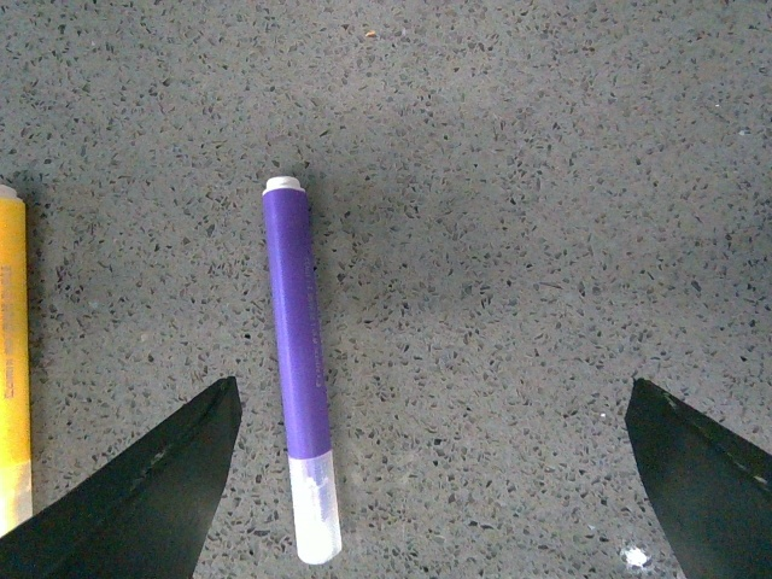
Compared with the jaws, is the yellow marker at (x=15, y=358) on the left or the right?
left
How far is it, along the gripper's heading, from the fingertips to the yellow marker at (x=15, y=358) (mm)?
approx. 54 millimetres
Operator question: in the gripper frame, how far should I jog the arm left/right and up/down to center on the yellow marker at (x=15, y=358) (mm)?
left by 136 millimetres, down by 31 millimetres
